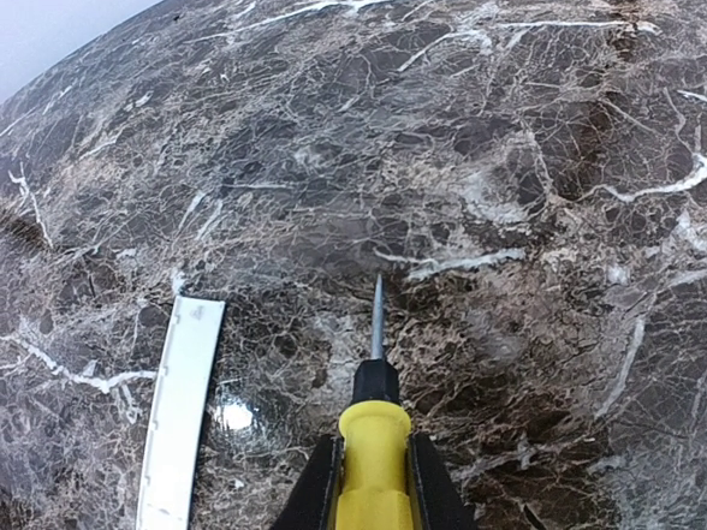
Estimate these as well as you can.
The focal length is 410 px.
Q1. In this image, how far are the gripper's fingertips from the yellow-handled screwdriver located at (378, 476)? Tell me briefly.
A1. It measures 0.015 meters.

